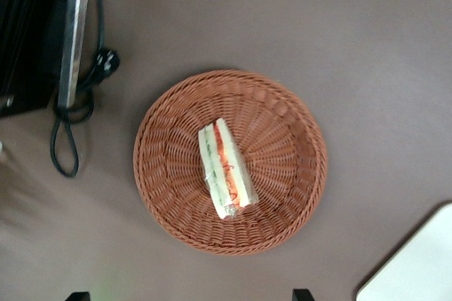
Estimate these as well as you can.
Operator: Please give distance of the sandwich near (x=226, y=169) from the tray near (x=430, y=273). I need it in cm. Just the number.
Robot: 43.2
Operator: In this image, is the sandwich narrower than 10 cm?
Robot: Yes.
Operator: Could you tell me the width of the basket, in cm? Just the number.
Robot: 29.4
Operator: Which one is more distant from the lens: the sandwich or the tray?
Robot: tray
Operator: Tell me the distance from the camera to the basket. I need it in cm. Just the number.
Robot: 57.5
